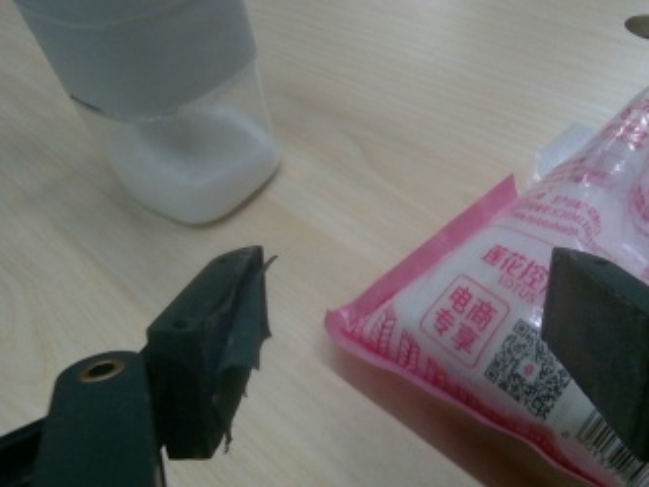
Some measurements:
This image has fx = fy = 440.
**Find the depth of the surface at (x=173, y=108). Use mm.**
180

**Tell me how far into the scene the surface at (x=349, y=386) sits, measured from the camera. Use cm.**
16.9

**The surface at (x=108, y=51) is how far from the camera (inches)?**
6.3

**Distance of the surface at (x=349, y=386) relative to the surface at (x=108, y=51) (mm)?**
148

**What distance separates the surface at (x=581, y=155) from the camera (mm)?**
155

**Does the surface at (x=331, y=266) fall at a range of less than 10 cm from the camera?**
no

